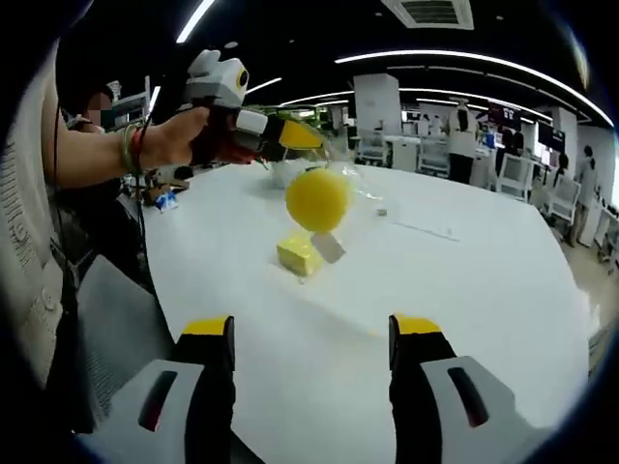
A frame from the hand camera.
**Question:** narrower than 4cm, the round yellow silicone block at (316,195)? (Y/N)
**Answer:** N

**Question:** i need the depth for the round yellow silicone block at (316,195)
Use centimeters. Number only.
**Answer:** 23.1

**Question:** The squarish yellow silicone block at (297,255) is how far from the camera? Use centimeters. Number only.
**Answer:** 38.7

